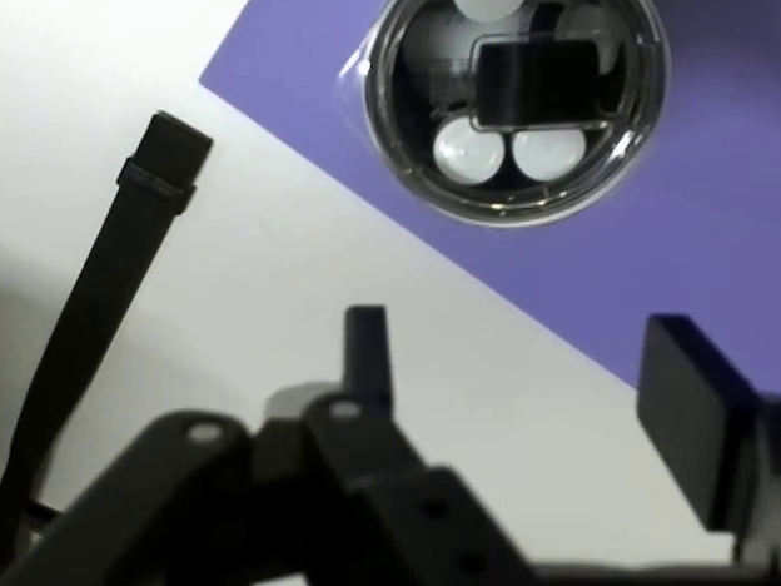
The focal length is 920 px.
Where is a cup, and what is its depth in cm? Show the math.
Location: (518, 49)
Opposite edges: (365, 114), (657, 16)
Apparent span = sqrt((657 - 365)**2 + (114 - 16)**2) = 308 px
Physical span ~ 8.7 cm
Distance = focal length * physical span / apparent span = 920 * 8.7 / 308 = 26.0 cm
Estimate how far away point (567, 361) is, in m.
0.412
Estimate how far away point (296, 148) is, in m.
0.378
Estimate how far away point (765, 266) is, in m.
0.385
